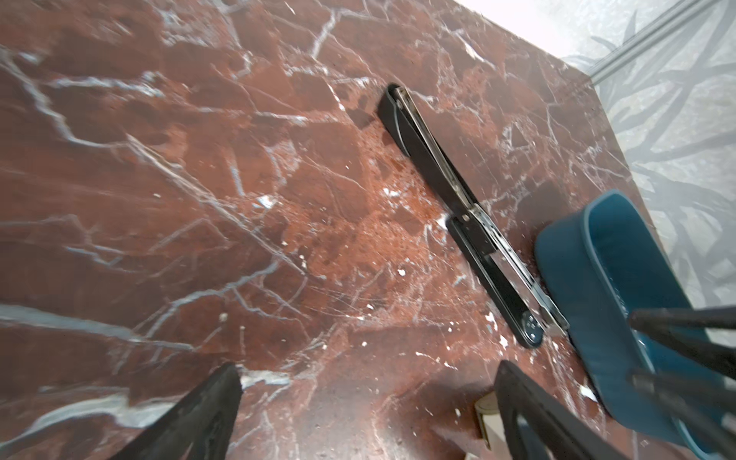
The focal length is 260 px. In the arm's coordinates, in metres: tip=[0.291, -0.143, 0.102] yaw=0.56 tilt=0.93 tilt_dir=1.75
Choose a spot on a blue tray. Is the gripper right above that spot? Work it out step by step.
Blue tray: pixel (565, 279)
Where the gripper would land: (300, 360)
Offset right in the picture ≈ 0.273 m
Offset up in the picture ≈ 0.067 m
Picture right, in the arm's axes = (cos(yaw), sin(yaw)) = (cos(0.56), sin(0.56)) = (0.847, 0.531)
Picture up, in the arm's axes = (-sin(yaw), cos(yaw)) = (-0.531, 0.847)
Move = offset right × picture right + offset up × picture up = 0.273 × (0.847, 0.531) + 0.067 × (-0.531, 0.847) = (0.196, 0.202) m
Goal = tip + move = (0.291, -0.143) + (0.196, 0.202) = (0.487, 0.059) m
Length of the move = √(0.196² + 0.202²) = 0.281 m
Lined up (within 0.02 m)? 0.281 ≥ 0.02, so no
